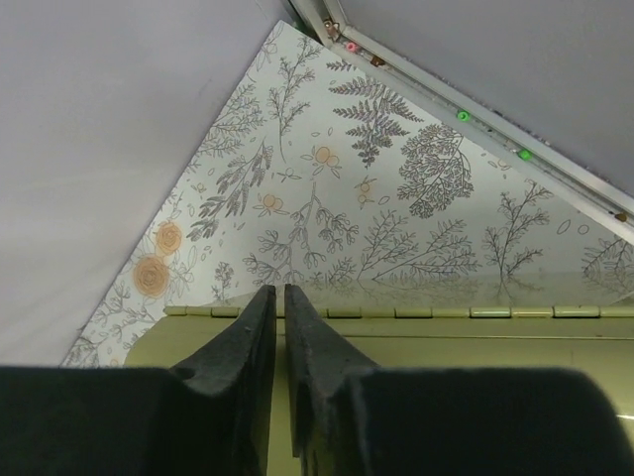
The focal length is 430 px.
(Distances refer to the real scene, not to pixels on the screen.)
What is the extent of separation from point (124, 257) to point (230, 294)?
116 mm

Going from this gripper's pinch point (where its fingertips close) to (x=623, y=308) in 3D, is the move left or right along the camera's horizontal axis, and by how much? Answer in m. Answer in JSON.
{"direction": "right", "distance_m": 0.107}

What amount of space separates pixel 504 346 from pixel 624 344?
0.031m

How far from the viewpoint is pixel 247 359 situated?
8.3 cm

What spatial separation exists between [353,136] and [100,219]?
21.3cm

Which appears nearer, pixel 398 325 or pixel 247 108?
pixel 398 325

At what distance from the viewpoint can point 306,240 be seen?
1.145 feet

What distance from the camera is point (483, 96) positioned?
1.163 feet

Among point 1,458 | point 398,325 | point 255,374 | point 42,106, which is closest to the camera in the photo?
point 1,458

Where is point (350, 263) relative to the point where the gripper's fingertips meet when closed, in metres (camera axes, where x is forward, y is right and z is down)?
(0.190, 0.038, 0.000)

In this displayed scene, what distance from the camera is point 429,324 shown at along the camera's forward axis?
0.479 feet

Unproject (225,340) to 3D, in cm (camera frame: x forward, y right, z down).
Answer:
(9.4, -2.0, 2.3)

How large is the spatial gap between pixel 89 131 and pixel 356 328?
22.8cm

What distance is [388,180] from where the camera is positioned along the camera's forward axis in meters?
0.332

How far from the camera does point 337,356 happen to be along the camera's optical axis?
85 millimetres

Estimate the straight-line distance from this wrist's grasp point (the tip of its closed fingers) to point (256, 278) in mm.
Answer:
216

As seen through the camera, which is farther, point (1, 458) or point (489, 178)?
point (489, 178)

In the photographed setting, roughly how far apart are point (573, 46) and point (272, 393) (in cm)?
25.4

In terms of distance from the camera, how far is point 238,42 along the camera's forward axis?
33.8cm

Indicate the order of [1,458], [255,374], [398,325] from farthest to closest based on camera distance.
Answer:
[398,325]
[255,374]
[1,458]

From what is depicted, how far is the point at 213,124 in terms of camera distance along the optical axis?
1.242 feet

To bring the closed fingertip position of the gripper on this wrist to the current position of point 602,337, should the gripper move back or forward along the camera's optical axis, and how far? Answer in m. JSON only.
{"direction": "back", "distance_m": 0.019}

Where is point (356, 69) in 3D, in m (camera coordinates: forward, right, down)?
(0.340, 0.030, -0.132)

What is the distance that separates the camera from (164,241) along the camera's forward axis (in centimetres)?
38.6

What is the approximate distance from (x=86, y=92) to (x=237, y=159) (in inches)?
5.42

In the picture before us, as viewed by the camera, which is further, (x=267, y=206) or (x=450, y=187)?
(x=267, y=206)

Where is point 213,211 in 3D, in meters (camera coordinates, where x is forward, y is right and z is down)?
(0.373, -0.092, -0.023)
